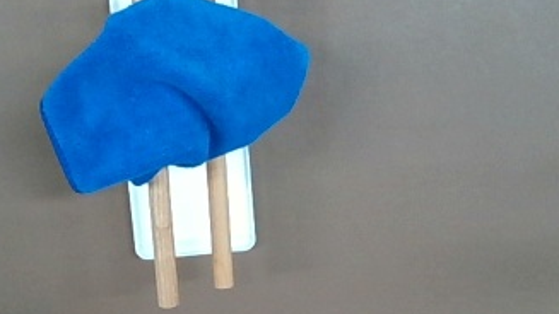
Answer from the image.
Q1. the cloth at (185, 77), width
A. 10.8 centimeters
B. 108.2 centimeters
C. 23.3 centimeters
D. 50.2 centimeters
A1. A. 10.8 centimeters

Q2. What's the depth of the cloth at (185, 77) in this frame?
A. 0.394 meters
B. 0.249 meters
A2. A. 0.394 meters

